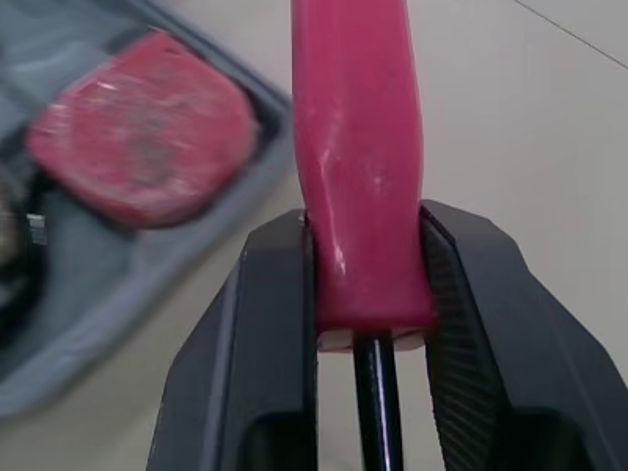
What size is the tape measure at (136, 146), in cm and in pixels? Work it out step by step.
True size ≈ 5.5 cm
Edge pixels: (83, 200), (214, 69)
Size in the image = √((214 - 83)² + (200 - 69)²) = 185 px
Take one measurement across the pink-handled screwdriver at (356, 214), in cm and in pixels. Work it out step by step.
True size ≈ 1.6 cm
Edge pixels: (308, 218), (418, 210)
Size in the image = √((418 - 308)² + (218 - 210)²) = 110 px
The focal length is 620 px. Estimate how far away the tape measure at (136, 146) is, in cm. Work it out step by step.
Distance = focal length × true size / size in the image = 620 × 5.5 / 185 = 18.4 cm
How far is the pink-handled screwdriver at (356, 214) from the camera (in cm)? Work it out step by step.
Distance = focal length × true size / size in the image = 620 × 1.6 / 110 = 9.0 cm
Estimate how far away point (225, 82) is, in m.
0.184
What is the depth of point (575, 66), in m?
0.235
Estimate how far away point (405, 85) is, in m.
0.100
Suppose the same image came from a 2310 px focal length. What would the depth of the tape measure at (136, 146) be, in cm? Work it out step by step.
Distance = focal length × true size / size in the image = 2310 × 5.5 / 185 = 68.7 cm
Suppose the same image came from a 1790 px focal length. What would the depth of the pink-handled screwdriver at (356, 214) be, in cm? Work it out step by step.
Distance = focal length × true size / size in the image = 1790 × 1.6 / 110 = 26.0 cm
